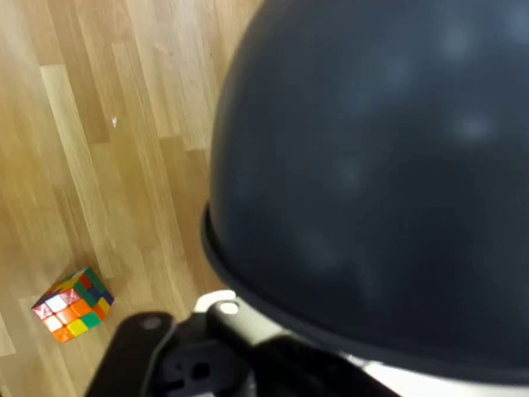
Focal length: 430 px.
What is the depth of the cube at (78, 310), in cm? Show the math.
Actual size: about 7.0 cm
Opposite edges: (56, 283), (92, 327)
Size in the image = sqrt((92 - 56)^2 + (327 - 283)^2) = 57 px
Distance = focal length * actual size / size in the image = 430 * 7.0 / 57 = 52.8 cm
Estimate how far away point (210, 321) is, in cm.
11.2
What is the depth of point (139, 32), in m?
0.461
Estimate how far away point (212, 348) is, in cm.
11.2
